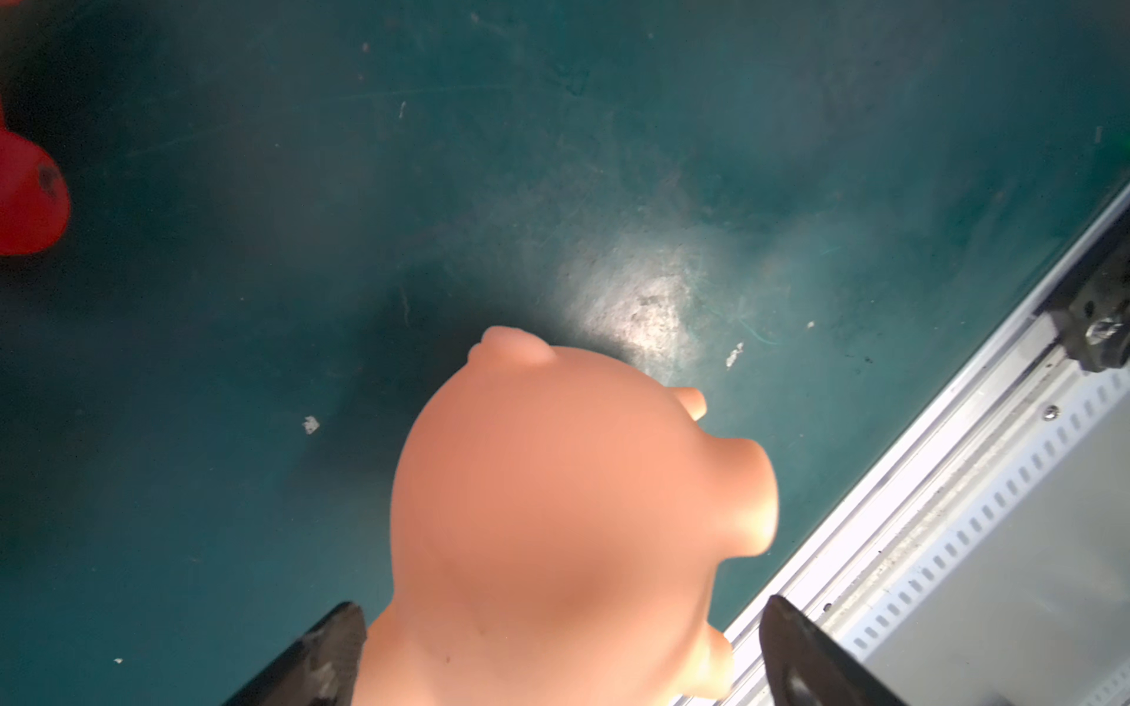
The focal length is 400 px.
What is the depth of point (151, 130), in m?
0.120
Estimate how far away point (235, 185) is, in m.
0.129
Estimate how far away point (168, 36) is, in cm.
11.5
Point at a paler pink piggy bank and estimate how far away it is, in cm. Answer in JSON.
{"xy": [559, 626], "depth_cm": 10.1}
